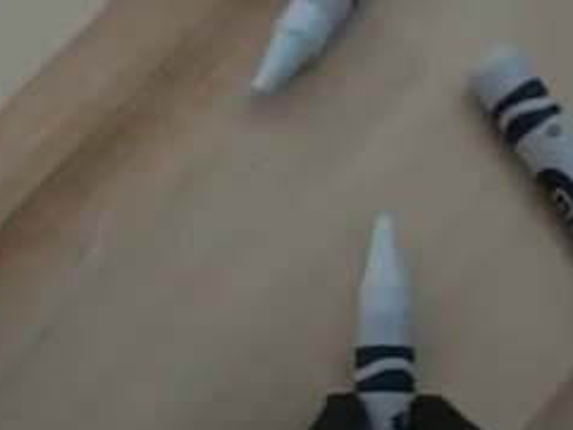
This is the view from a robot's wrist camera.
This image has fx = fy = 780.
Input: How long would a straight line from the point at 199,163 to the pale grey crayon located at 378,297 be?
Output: roughly 3.2 centimetres
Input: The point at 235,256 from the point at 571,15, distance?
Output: roughly 6.3 centimetres
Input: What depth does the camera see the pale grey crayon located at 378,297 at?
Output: roughly 10.6 centimetres
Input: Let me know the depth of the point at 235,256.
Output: roughly 11.0 centimetres
